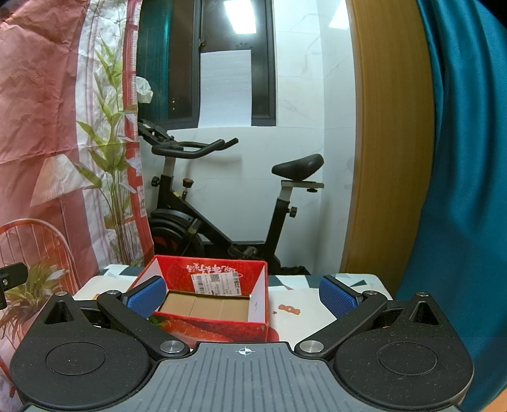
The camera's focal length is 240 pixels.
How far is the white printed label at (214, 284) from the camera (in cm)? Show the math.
Physical size: about 12.7 cm
Edge pixels: (193, 286), (239, 283)
Size in pixels = sqrt((239 - 193)^2 + (286 - 283)^2) = 46 px
Distance = focal length * physical size / size in pixels = 240 * 12.7 / 46 = 66.3 cm
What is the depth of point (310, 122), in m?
1.19
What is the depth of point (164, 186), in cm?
110.8
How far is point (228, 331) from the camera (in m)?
0.39
